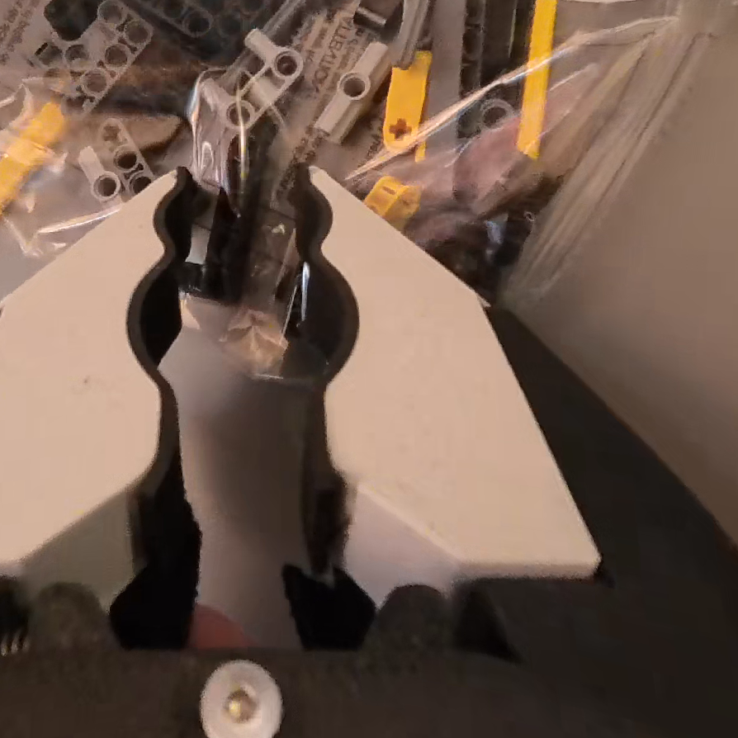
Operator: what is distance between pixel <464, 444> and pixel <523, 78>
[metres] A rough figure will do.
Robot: The distance from pixel <464, 444> to pixel <523, 78> is 0.10 m.
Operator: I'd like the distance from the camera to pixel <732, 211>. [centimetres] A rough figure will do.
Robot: The camera is separated from pixel <732, 211> by 15 cm.
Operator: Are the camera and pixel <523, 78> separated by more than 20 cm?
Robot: no
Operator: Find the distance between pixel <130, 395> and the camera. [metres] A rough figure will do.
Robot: The camera is separated from pixel <130, 395> by 0.08 m.
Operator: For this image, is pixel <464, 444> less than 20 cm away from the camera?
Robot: yes
